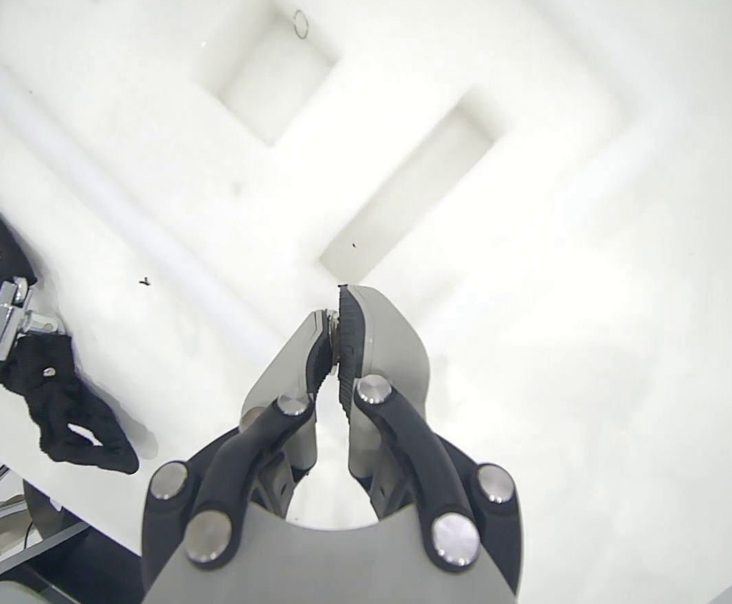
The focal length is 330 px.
Q: What distance is there between the spot at column 52, row 25 and the spot at column 454, row 220 in cm?
A: 21.4 cm
Q: Is the distance from the camera to the spot at column 454, row 220 greater than the distance to the spot at column 100, row 520? Return a boolean.
A: false
Q: Compute the depth of the spot at column 455, row 190 in camera coordinates. Report lengths in cm.
A: 15.0 cm
Q: depth of the spot at column 534, row 21
Report lengths in cm.
A: 12.9 cm
Q: Quick one: depth of the spot at column 322, row 196 in cm?
A: 15.2 cm
Q: Depth estimate for the spot at column 52, row 25, please. Report lengths in cm.
A: 13.6 cm
Q: What's the depth of the spot at column 42, row 52 in this frame in cm?
A: 14.0 cm
Q: Find the distance between the spot at column 455, row 190 and the spot at column 42, row 52. Report lengths in cm.
A: 21.1 cm
